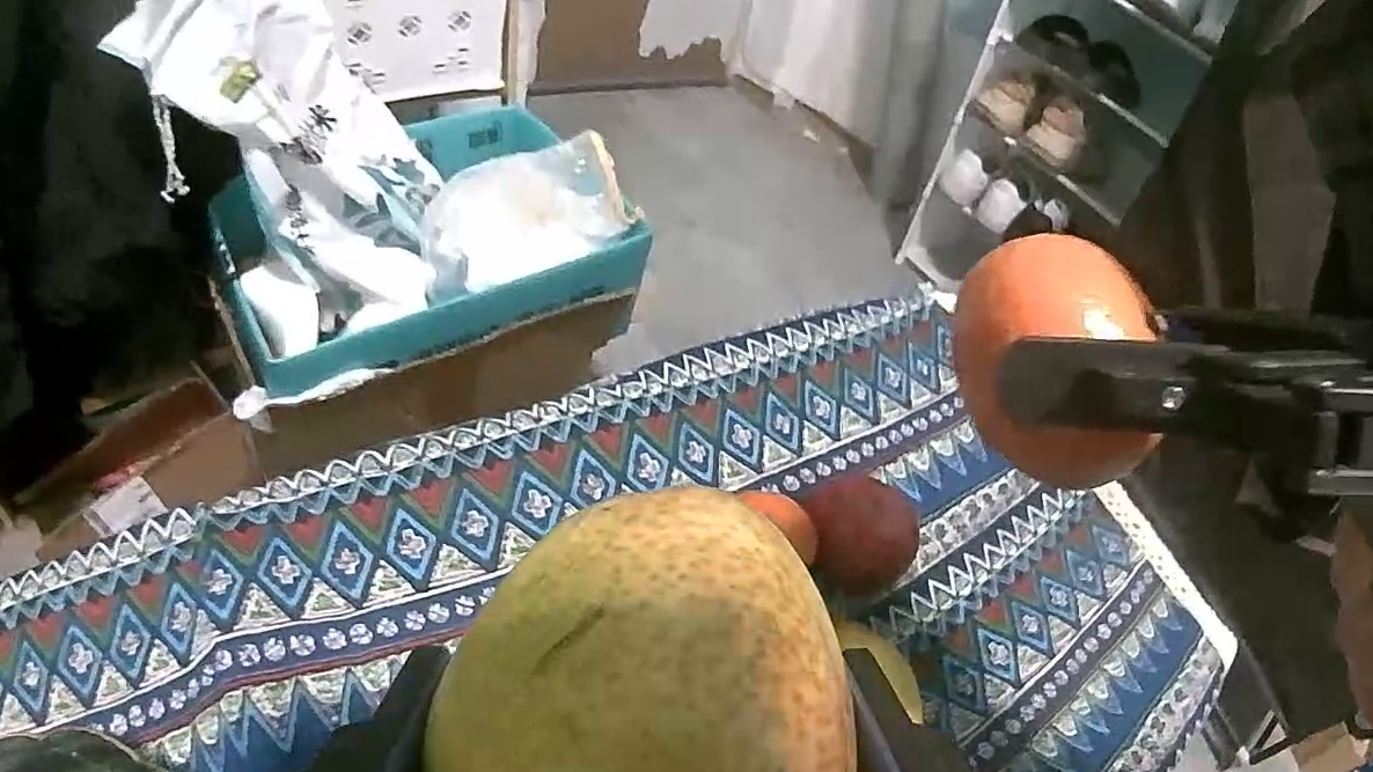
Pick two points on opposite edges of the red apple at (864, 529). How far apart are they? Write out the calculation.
True span ≈ 6.6 cm
Opposite edges: (851, 475), (879, 590)
Span in pixels = √((879 − 851)² + (590 − 475)²) = 118 px
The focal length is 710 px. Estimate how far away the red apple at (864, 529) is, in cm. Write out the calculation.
Depth = focal length × true span ÷ span in pixels = 710 × 6.6 ÷ 118 = 39.7 cm
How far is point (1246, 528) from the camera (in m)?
0.688
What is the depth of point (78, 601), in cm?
29.4
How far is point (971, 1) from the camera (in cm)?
110.8
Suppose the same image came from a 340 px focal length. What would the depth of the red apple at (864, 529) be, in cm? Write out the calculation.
Depth = focal length × true span ÷ span in pixels = 340 × 6.6 ÷ 118 = 19.0 cm
